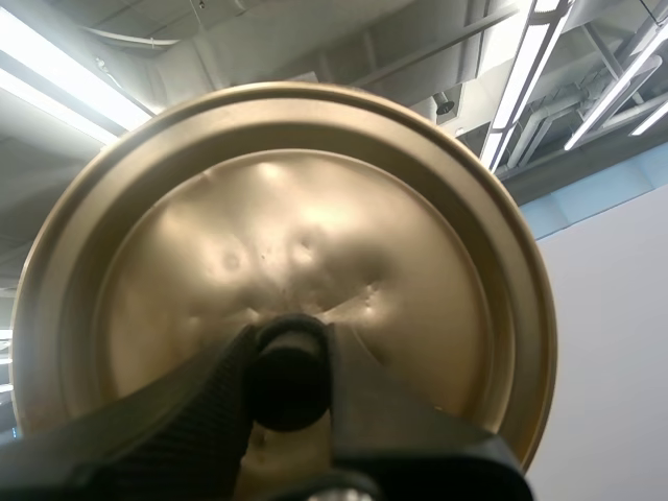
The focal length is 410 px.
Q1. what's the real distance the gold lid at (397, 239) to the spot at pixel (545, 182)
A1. 563 cm

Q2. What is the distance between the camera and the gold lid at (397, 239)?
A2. 14 cm

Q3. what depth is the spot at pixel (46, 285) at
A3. 12 cm

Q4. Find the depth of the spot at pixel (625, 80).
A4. 333 cm

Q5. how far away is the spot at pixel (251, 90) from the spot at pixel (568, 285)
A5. 43 cm

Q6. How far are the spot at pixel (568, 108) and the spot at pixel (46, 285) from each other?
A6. 497 cm

